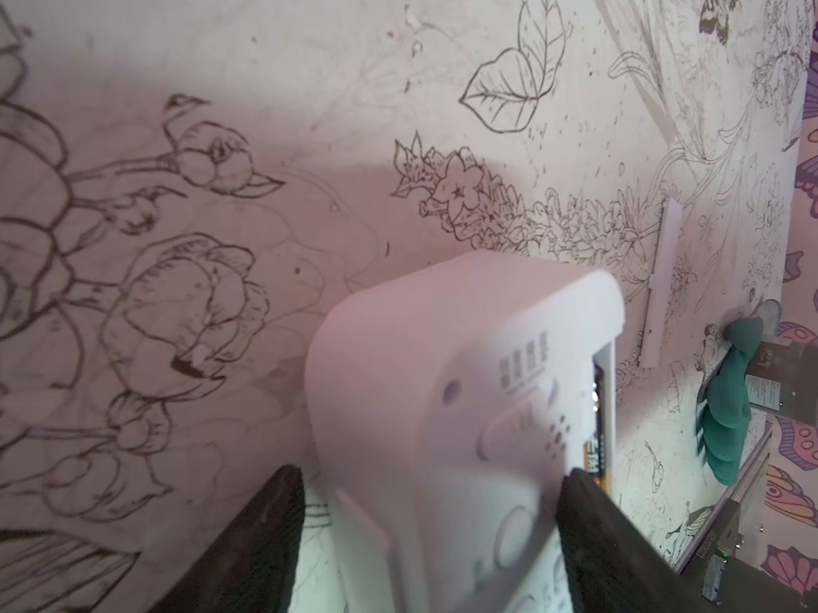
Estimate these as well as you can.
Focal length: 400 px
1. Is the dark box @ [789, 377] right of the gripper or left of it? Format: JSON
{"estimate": "right"}
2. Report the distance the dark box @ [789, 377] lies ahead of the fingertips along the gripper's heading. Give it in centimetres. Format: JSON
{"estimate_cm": 21.3}
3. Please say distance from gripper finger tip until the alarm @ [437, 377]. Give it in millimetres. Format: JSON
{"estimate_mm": 45}
